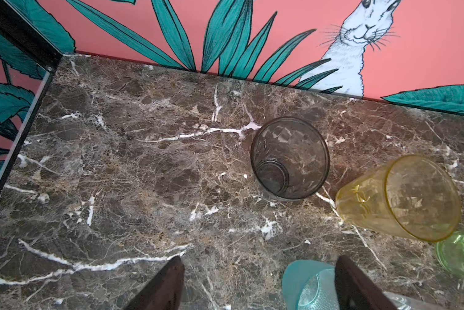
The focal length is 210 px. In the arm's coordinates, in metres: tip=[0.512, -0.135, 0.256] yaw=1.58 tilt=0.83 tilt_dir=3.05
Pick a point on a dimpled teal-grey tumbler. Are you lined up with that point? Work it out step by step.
Dimpled teal-grey tumbler: at (309, 294)
Going straight down, the gripper lands at: (238, 242)
Gap right in the image ~ 0.104 m
Gap up in the image ~ -0.066 m
Image right, in the arm's axes = (cos(yaw), sin(yaw)) = (cos(1.58), sin(1.58)) = (-0.009, 1.000)
Image up, in the arm's axes = (-sin(yaw), cos(yaw)) = (-1.000, -0.009)
Move = gap right * image right + gap up * image up = 0.104 * (-0.009, 1.000) + (-0.066) * (-1.000, -0.009) = (0.065, 0.105) m
New position = tip + move = (0.512, -0.135) + (0.065, 0.105) = (0.577, -0.030) m
Distance to move = sqrt(0.065**2 + 0.105**2) = 0.123 m
Lined up (within 0.02 m)? 0.123 >= 0.02, so no
